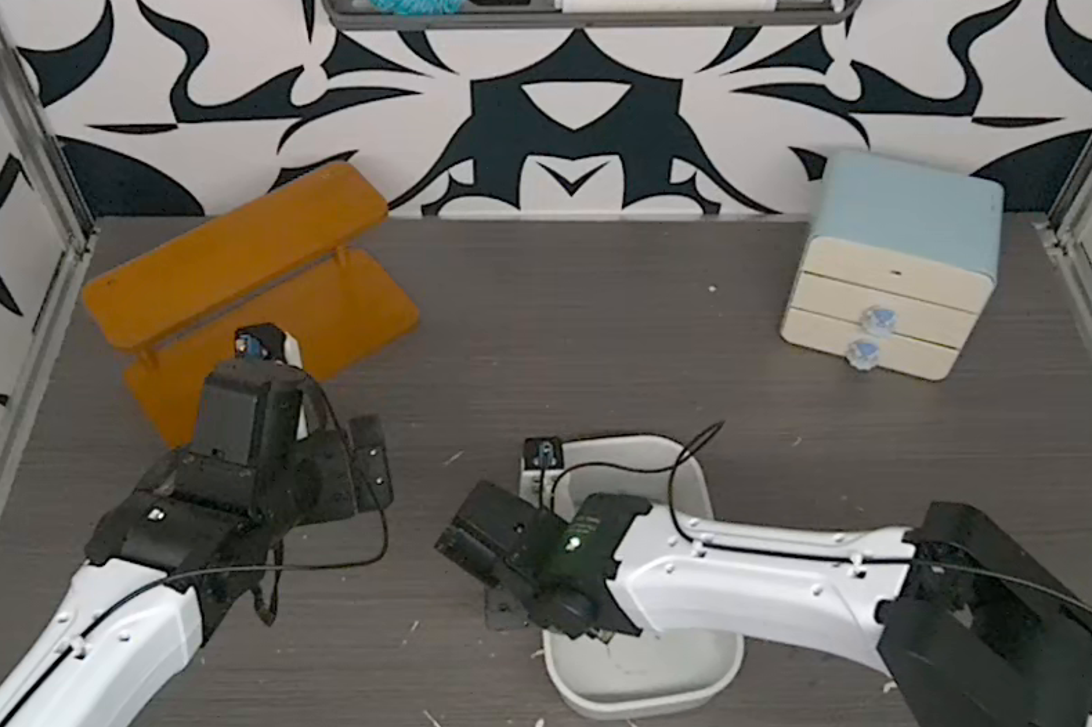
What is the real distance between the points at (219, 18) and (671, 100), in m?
0.480
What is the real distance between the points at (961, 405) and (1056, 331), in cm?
17.2
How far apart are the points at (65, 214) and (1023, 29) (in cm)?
106.4
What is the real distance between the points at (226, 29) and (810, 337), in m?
0.674
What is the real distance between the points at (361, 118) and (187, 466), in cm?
61.0
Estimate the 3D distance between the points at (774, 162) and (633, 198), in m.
0.167
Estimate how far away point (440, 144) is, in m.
1.189
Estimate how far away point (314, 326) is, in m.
1.126
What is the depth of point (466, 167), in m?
1.210
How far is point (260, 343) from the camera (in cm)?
73.3
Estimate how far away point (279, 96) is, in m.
1.127
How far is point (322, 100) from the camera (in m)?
1.139
